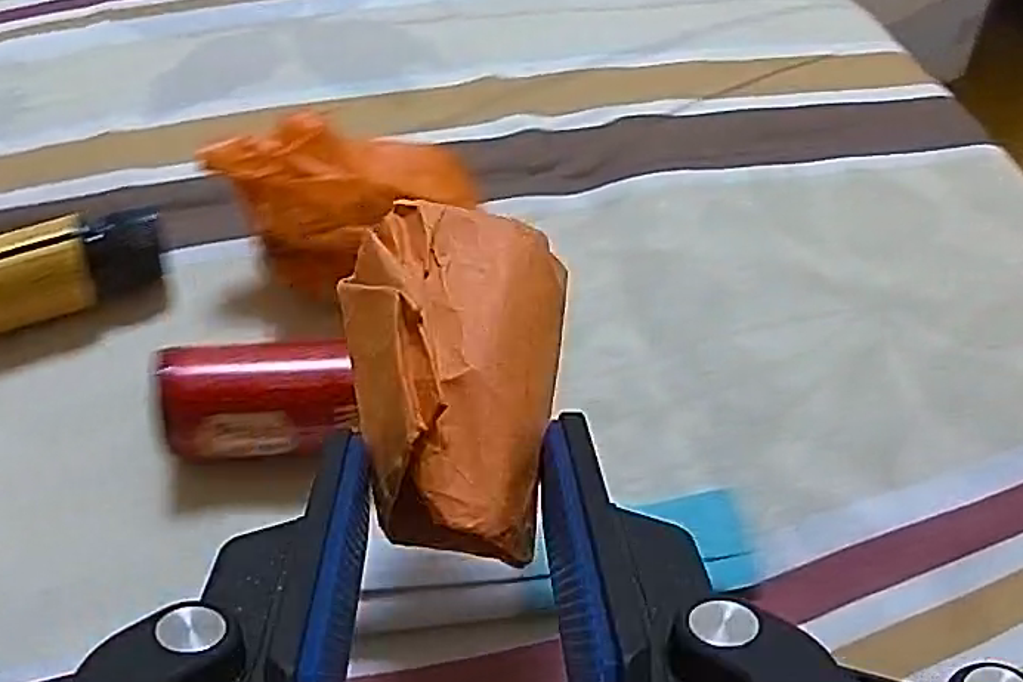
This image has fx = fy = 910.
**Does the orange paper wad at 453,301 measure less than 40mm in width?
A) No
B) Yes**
B

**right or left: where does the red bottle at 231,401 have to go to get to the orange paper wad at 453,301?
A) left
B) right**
B

